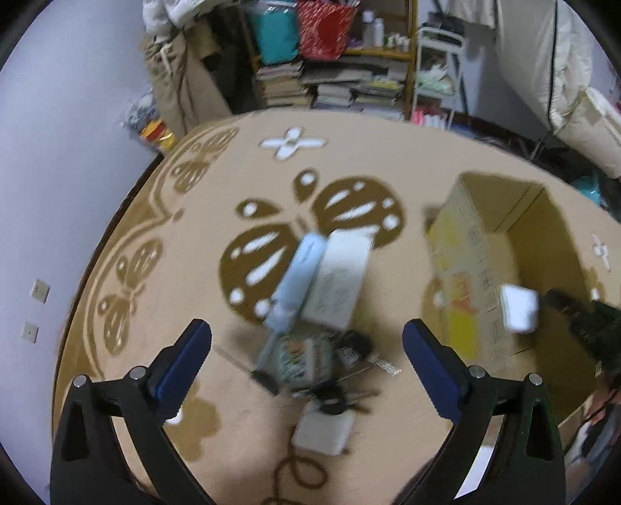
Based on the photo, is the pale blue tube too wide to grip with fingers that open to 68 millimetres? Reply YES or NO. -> NO
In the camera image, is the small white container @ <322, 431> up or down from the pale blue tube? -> down
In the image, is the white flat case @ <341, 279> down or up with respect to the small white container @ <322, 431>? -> up
